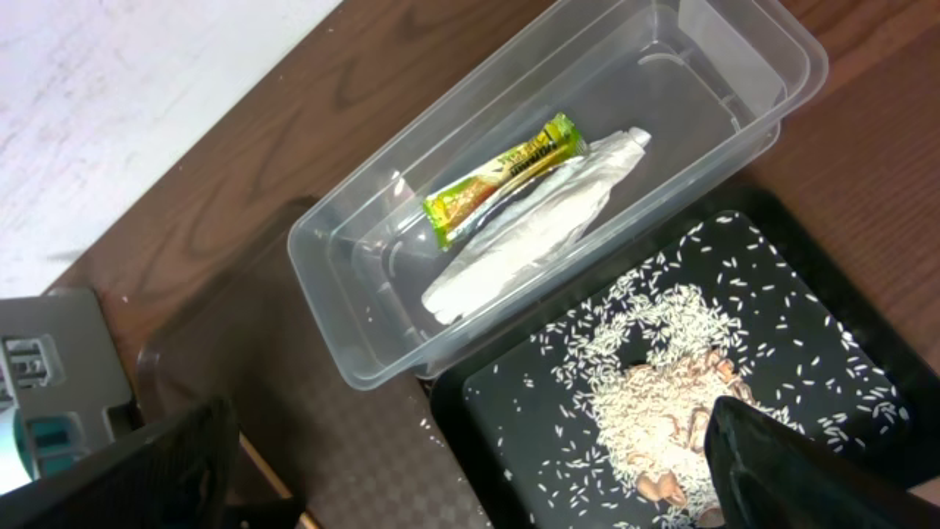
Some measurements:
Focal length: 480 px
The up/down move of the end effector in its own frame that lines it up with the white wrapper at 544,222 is 4.7 cm down.
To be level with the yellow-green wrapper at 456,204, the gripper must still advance 29.1 cm.
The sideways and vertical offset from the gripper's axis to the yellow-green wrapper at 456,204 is 1.0 cm to the left and 4.4 cm down.
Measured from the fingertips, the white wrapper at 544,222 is 26.7 cm away.
